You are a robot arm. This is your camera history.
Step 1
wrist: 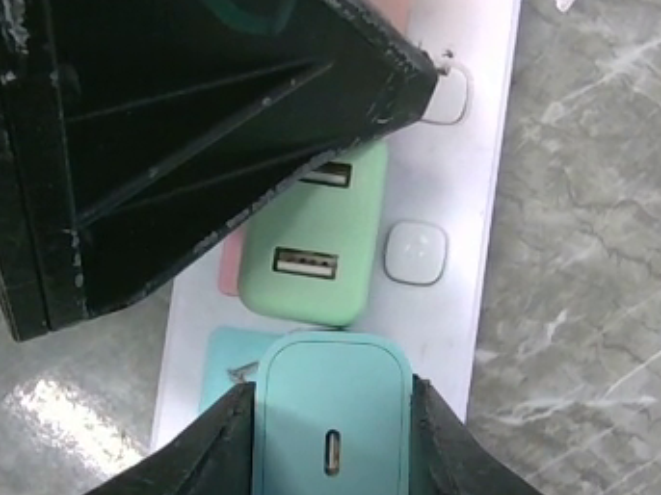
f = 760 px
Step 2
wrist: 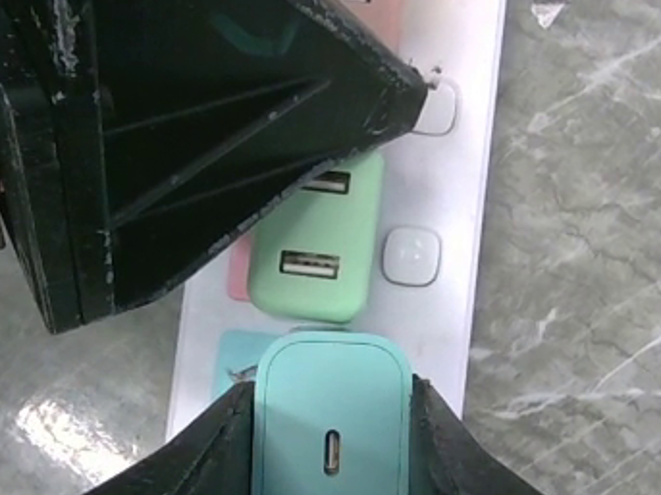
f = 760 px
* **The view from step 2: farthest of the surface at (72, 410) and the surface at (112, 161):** the surface at (72, 410)
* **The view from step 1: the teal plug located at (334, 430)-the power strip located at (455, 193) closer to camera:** the teal plug
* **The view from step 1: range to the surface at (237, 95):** 4.4 inches
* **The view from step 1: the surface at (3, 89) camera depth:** 2.9 inches
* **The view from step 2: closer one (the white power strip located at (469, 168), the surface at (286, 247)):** the surface at (286, 247)
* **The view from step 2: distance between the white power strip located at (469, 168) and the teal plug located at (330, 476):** 4.1 inches
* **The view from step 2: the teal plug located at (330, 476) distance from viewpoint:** 5.3 inches
